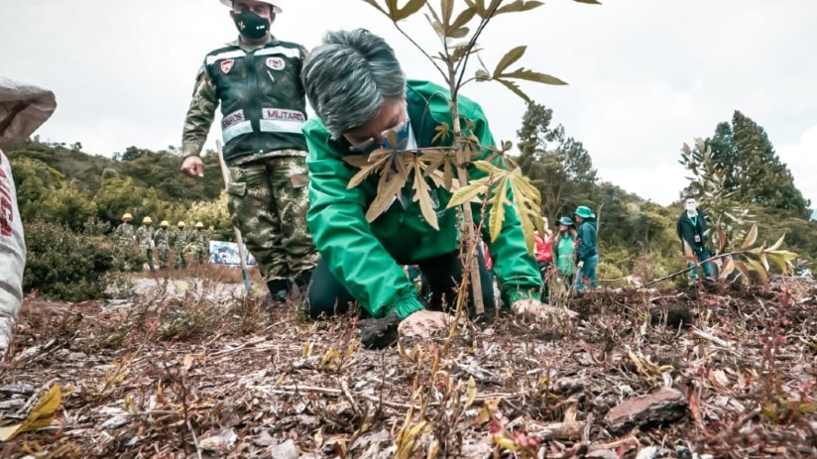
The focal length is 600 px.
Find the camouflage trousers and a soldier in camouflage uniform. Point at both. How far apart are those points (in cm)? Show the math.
Camouflage trousers: pixel (274, 214), depth: about 341.2 cm
Soldier in camouflage uniform: pixel (259, 136), depth: about 333.2 cm
Offset in the image plane: about 44.4 cm
Depth offset = 341.2 - 333.2 = 8.0 cm
Distance = sqrt(offset in the image plane^2 + depth offset^2) = sqrt(44.4^2 + 8.0^2) = 45.1 cm
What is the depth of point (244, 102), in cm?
337.4
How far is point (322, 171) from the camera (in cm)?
221.4
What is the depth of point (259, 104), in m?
3.353
